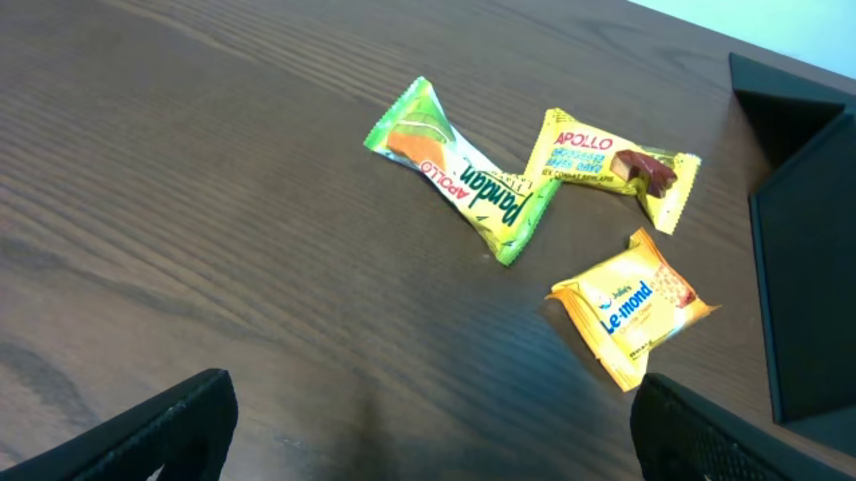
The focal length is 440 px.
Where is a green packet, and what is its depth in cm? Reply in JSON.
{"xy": [500, 199], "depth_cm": 24.0}
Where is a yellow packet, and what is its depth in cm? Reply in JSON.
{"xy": [631, 302], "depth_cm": 21.8}
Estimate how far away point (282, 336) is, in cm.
20.6
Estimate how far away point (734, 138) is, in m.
0.371
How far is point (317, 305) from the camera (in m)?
0.218
